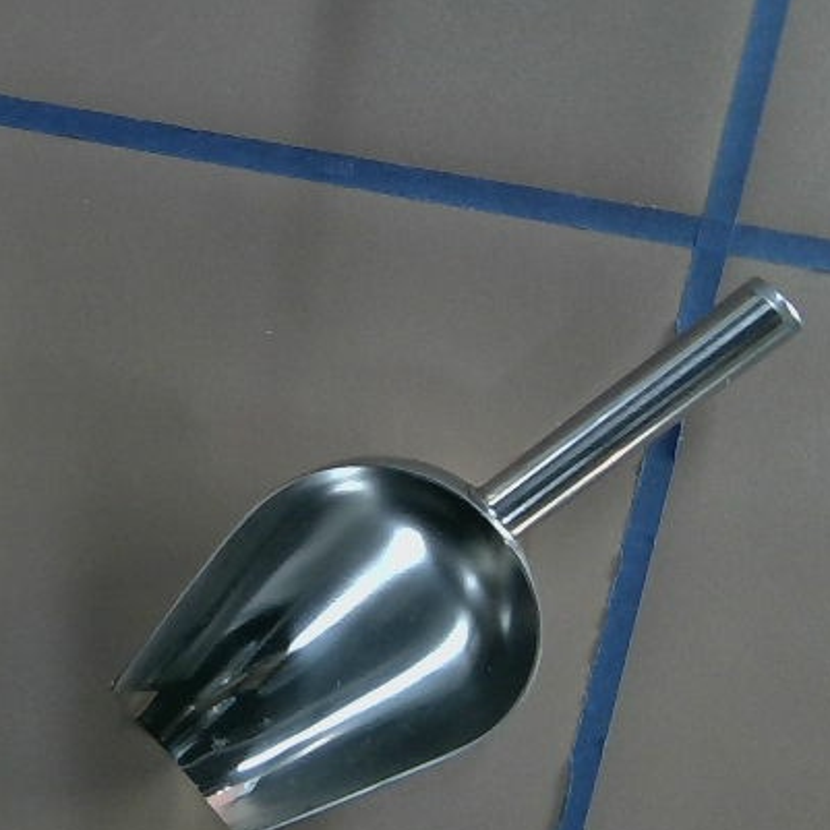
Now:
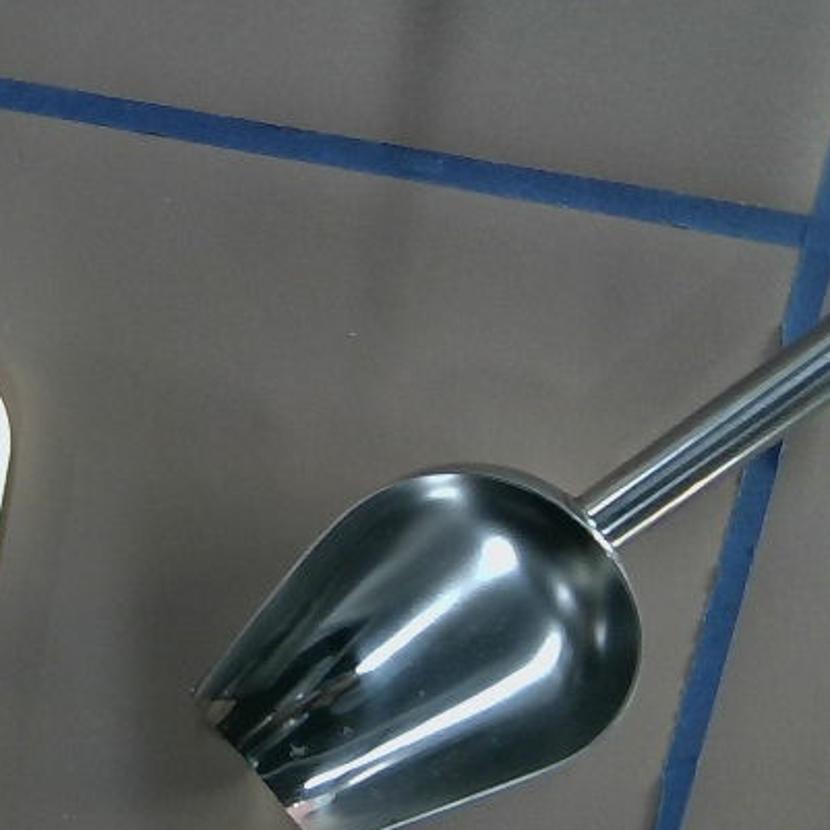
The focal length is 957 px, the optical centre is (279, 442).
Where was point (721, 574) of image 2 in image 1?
[623, 561]
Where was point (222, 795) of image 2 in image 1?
[144, 788]
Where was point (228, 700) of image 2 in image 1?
[149, 691]
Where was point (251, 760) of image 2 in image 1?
[173, 751]
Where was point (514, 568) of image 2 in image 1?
[424, 557]
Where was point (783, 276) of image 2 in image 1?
[677, 274]
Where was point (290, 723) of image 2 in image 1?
[214, 711]
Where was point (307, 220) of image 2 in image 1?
[223, 221]
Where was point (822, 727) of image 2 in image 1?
[721, 708]
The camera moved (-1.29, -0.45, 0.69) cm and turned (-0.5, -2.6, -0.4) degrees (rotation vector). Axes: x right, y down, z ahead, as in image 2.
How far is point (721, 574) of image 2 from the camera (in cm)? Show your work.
Match in image 1: (623, 561)
Lens distortion: small
With the camera's turn undone = (623, 561) rotated by (0.5, 2.6, 0.4) degrees = (672, 557)
Parallax in x = 672 − 721 = -49 px
Pixels from centre = 672 − 279 = 393 px
Depth = (focal length × move right − pixels from centre × move ahead) ÷ parallax = (957 × (-1.29) − 393 × 0.69) ÷ (-49) = (-1234.53 − 271.17) ÷ (-49) = -1505.7 ÷ (-49) = 30.7 cm
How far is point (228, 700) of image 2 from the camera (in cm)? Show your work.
Match in image 1: (149, 691)
Lens distortion: small
With the camera's turn undone = (149, 691) rotated by (0.5, 2.6, 0.4) degrees = (192, 680)
Parallax in x = 192 − 228 = -36 px
Pixels from centre = 192 − 279 = -87 px
Depth = (focal length × move right − pixels from centre × move ahead) ÷ parallax = (957 × (-1.29) − (-87) × 0.69) ÷ (-36) = (-1234.53 − (-60.03)) ÷ (-36) = -1174.5 ÷ (-36) = 32.6 cm
